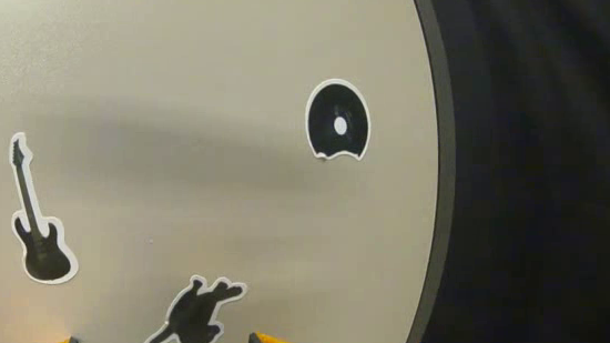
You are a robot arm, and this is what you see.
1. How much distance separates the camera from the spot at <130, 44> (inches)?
approximately 4.8 inches
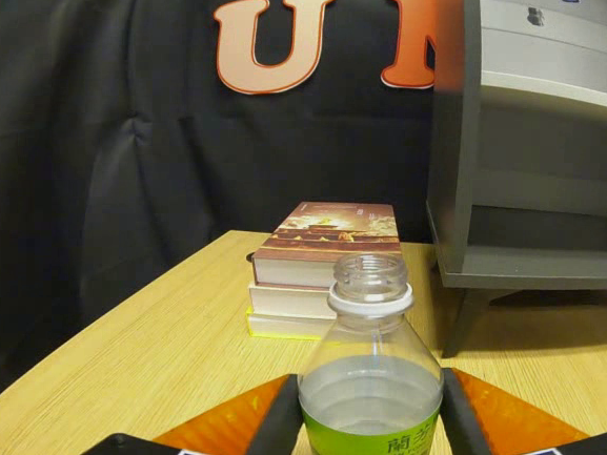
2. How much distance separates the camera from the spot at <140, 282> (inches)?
approximately 34.3 inches
